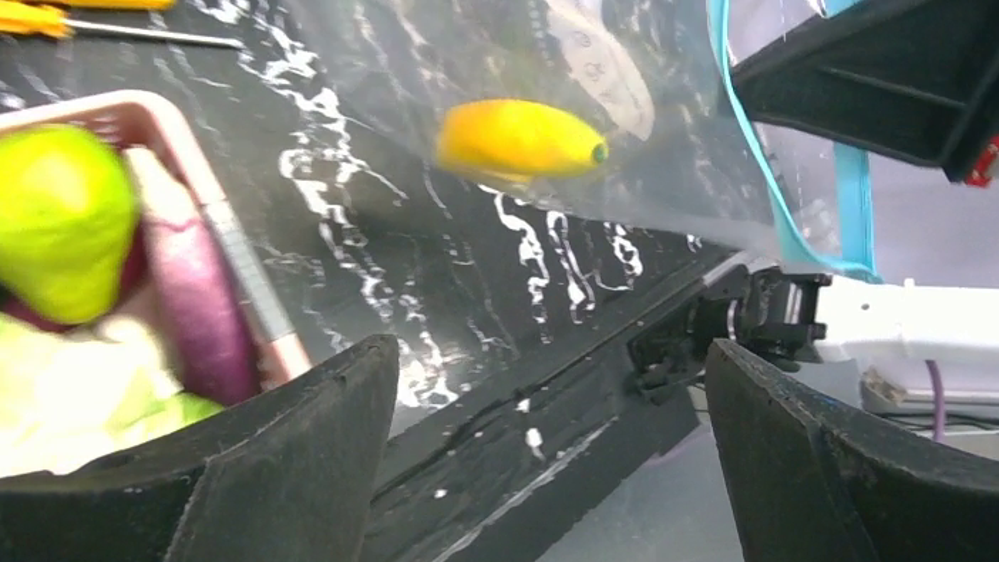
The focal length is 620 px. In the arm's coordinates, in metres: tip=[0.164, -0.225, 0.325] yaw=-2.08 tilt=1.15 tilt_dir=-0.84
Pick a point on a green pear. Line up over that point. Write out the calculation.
Green pear: pixel (39, 209)
Going straight down, the gripper lands at: (265, 368)
Gap right in the picture ~ -0.115 m
Gap up in the picture ~ 0.063 m
Picture right, in the arm's axes = (cos(yaw), sin(yaw)) = (cos(-2.08), sin(-2.08)) = (-0.487, -0.873)
Picture up, in the arm's axes = (-sin(yaw), cos(yaw)) = (0.873, -0.487)
Move = gap right * picture right + gap up * picture up = -0.115 * (-0.487, -0.873) + 0.063 * (0.873, -0.487) = (0.111, 0.070) m
New position = tip + move = (0.164, -0.225) + (0.111, 0.070) = (0.275, -0.155) m
Distance to move = sqrt(0.111**2 + 0.070**2) = 0.131 m
Lined up to begin with (within 0.02 m)? 0.131 >= 0.02, so no
